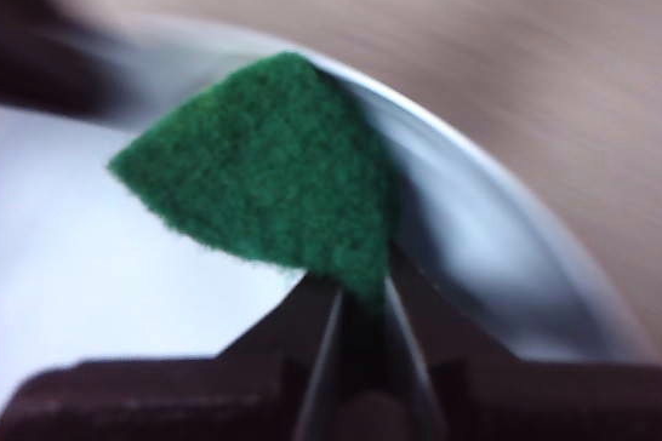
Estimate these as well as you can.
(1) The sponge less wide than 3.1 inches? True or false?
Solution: True.
